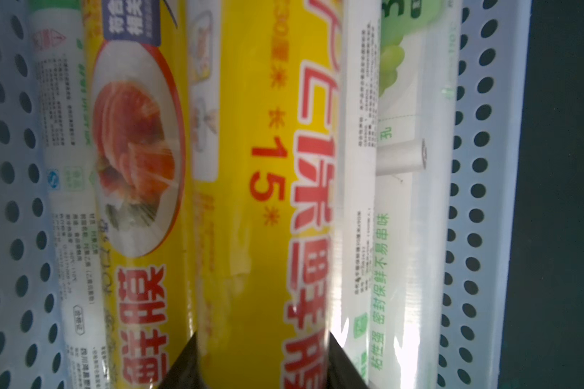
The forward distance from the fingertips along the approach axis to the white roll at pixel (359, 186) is 3.1 cm.
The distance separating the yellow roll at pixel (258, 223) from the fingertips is 5.8 cm.
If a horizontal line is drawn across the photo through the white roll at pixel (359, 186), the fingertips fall below it.
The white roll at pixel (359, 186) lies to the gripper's right.
